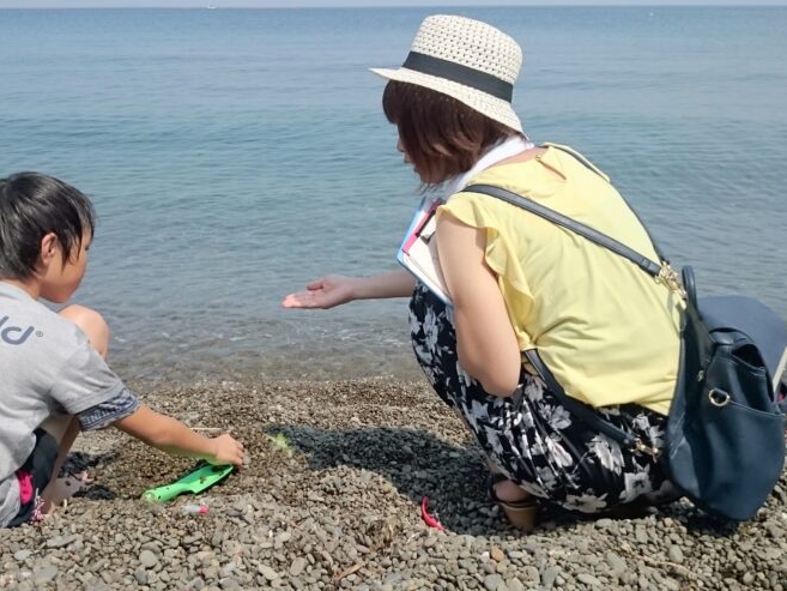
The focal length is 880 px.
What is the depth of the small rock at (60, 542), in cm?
289.1
